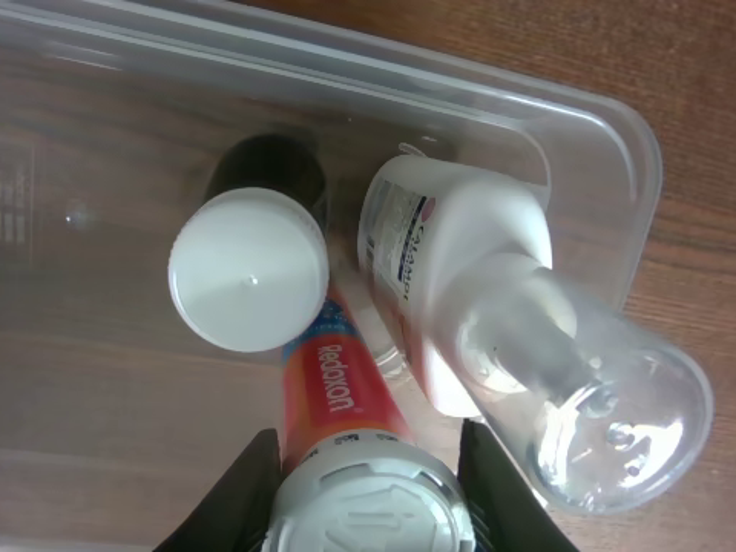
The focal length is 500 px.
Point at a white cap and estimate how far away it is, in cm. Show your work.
Pixel: (247, 266)
Edges: (248, 189), (248, 351)
Span in the image = 351 - 189 = 162 px
Real span ~ 3.1 cm
Depth = focal length * real span / span in the image = 500 * 3.1 / 162 = 9.6 cm
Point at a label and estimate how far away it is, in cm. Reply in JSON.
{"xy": [339, 400], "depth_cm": 9.7}
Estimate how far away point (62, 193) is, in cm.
19.3
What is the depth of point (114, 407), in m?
0.22
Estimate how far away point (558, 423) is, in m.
0.07
